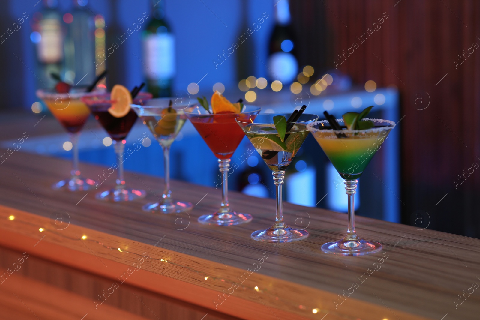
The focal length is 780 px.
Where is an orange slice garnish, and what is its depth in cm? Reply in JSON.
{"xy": [120, 101], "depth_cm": 127.9}
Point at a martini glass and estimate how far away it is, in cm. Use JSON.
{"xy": [350, 170], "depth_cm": 99.9}
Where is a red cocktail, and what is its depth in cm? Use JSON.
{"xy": [221, 148], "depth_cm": 115.4}
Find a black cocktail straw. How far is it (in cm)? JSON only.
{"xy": [288, 128], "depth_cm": 101.0}
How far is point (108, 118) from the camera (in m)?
1.324
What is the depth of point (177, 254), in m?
0.982
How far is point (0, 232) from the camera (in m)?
1.209
